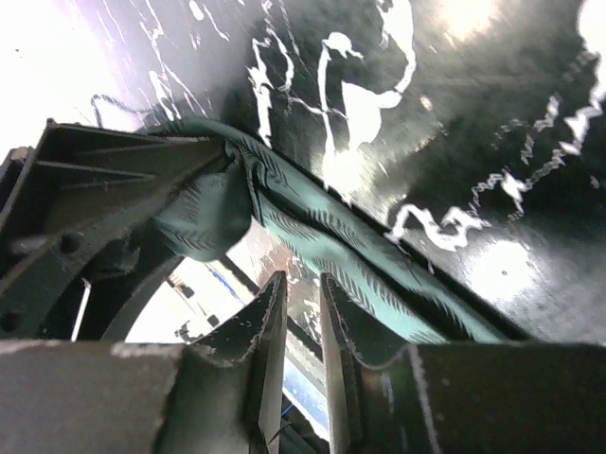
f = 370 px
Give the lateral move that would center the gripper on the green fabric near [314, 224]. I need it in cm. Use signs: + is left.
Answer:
-0.5
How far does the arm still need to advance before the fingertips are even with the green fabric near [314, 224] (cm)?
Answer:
2.8
